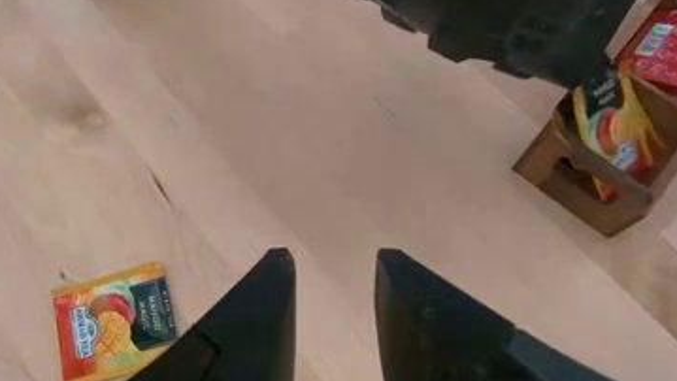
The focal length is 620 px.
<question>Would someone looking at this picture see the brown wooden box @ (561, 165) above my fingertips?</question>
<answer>Yes.</answer>
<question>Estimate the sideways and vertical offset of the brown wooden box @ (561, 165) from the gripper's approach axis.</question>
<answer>Right by 16.4 cm, down by 7.8 cm.</answer>
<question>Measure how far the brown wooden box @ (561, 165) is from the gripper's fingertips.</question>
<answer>33.0 cm.</answer>
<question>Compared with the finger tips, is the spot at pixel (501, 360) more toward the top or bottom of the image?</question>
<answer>Bottom.</answer>
